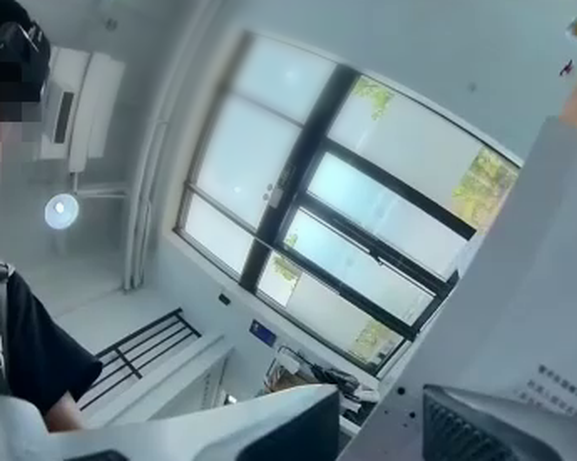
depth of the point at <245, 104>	12.6 feet
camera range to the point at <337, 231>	10.9 feet
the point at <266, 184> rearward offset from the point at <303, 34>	2.9 feet
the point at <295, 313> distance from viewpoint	12.8 feet
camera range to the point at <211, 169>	14.3 feet
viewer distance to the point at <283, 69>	11.3 feet
